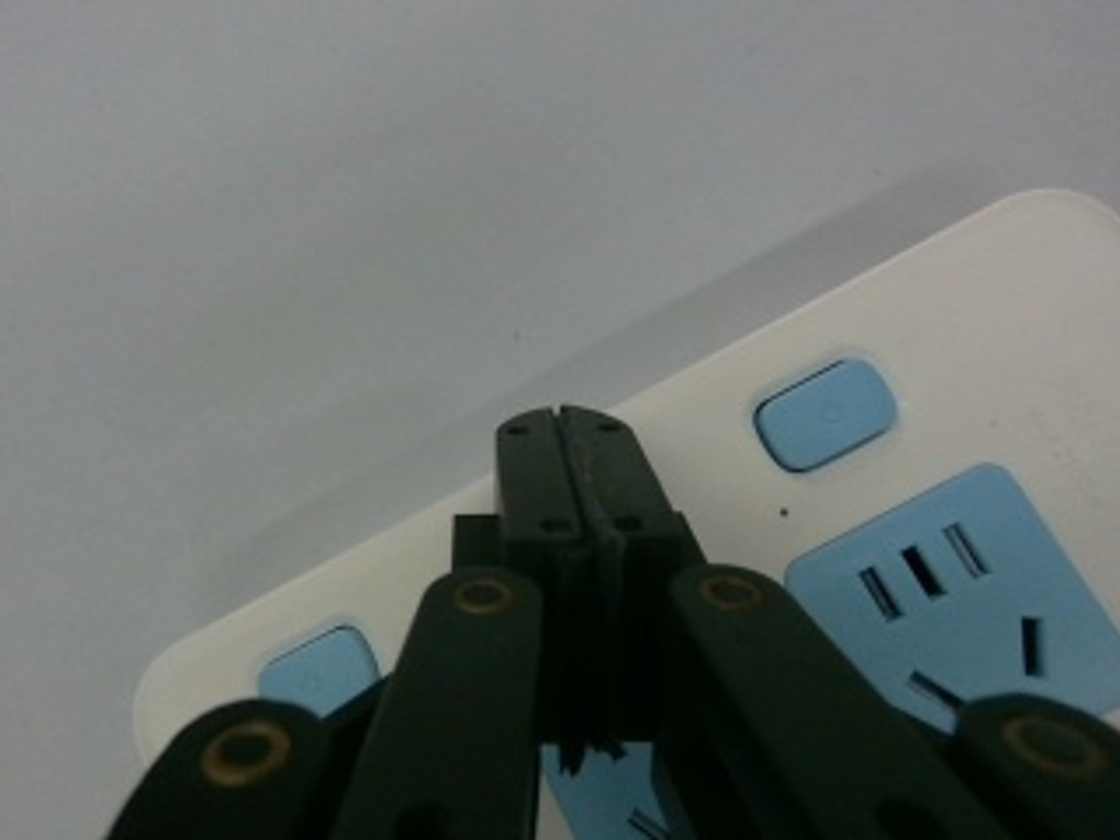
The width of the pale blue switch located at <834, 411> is 1.2cm.
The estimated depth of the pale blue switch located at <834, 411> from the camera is 10.8cm.
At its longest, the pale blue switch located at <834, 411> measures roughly 1.9cm.
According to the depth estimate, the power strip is 10.7cm from the camera.
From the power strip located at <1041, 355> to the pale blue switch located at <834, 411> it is 3.0cm.
